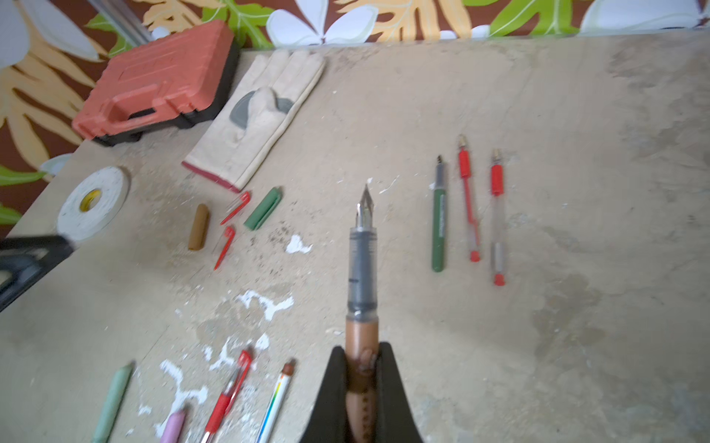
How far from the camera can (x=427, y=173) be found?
0.919ft

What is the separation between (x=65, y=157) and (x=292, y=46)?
0.522 metres

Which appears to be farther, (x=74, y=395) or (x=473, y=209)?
(x=74, y=395)

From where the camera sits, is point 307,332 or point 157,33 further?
point 157,33

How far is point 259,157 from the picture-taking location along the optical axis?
1.126ft

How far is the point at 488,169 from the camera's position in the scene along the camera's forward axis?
264 mm

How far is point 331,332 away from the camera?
23.7 cm

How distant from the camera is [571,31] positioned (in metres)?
0.333

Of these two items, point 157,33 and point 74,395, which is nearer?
point 74,395

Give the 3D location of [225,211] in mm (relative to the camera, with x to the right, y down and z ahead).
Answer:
(-171, -12, 332)

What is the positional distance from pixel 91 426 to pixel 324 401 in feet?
1.183

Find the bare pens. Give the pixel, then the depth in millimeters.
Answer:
[438,218], 246 millimeters

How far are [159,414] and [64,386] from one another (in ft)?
0.481

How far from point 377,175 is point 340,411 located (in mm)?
251

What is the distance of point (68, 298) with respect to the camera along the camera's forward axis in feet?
1.114

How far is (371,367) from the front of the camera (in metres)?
0.080

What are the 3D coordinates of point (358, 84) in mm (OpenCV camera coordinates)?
(8, -188, 368)

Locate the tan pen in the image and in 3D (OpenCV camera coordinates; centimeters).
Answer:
(362,249), at (0.3, 0.9, 8.9)

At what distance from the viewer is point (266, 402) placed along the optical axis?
0.744 ft
